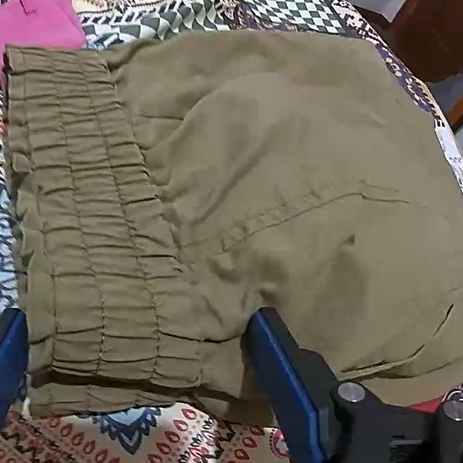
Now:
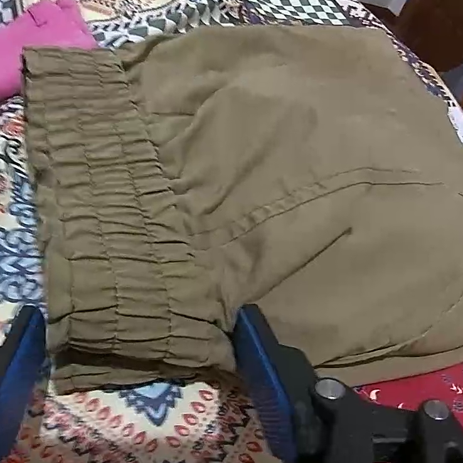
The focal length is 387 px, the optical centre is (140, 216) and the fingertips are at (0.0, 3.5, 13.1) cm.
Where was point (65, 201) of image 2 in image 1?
[46, 209]
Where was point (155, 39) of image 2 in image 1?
[141, 42]
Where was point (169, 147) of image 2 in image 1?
[157, 151]
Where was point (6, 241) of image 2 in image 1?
out of view
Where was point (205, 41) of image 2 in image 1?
[194, 45]
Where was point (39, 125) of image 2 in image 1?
[21, 123]
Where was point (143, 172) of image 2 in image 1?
[129, 178]
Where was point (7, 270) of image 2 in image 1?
out of view
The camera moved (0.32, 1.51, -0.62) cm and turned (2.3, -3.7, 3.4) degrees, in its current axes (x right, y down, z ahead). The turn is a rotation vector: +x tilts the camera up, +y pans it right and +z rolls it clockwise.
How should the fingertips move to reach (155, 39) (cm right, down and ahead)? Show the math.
In image 1: (141, 42)
Lens distortion: too large to triangulate
Depth ~ 22.9 cm
Right of the camera ~ 0.9 cm
Down from the camera ~ -11.3 cm
From the fingertips = (right, down, depth) - fingertips = (0.9, -11.3, 22.9) - (0.0, 3.5, 13.1) = (0.9, -14.8, 9.8) cm
Would the fingertips close on that exact spot? no
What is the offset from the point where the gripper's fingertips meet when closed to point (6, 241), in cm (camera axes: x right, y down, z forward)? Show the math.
In image 1: out of view, so can't triangulate
Depth ~ 17.0 cm
Right of the camera ~ -6.2 cm
Down from the camera ~ 1.2 cm
From the fingertips = (right, down, depth) - fingertips = (-6.2, 1.2, 17.0) - (0.0, 3.5, 13.1) = (-6.2, -2.3, 3.9) cm
Would the fingertips close on that exact spot? no
